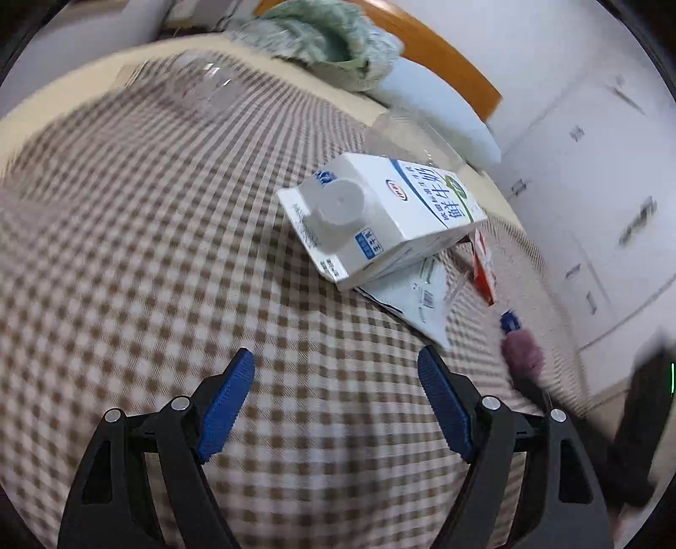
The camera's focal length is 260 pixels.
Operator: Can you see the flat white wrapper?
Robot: yes
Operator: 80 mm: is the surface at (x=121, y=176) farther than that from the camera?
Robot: yes
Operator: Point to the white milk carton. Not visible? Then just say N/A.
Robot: (x=380, y=210)
